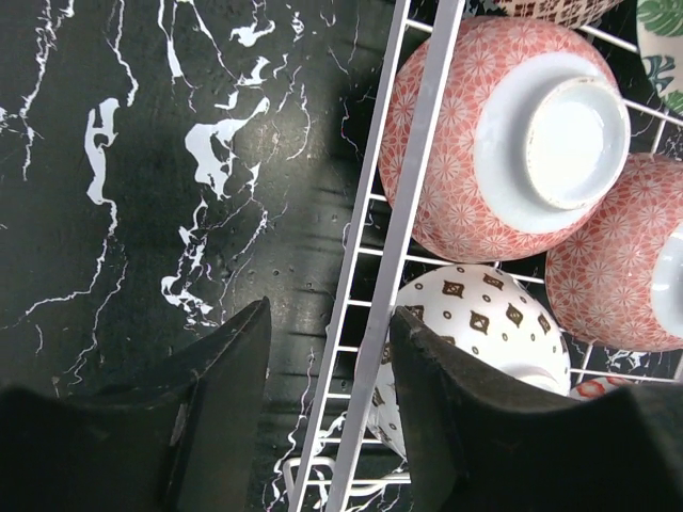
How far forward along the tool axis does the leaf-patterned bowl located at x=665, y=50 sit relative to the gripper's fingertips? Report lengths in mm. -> 136mm
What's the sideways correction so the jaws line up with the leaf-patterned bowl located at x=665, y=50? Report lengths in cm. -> 16.9cm to the right
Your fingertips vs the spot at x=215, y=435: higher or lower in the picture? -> higher
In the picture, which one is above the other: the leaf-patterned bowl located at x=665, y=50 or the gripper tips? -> the leaf-patterned bowl located at x=665, y=50
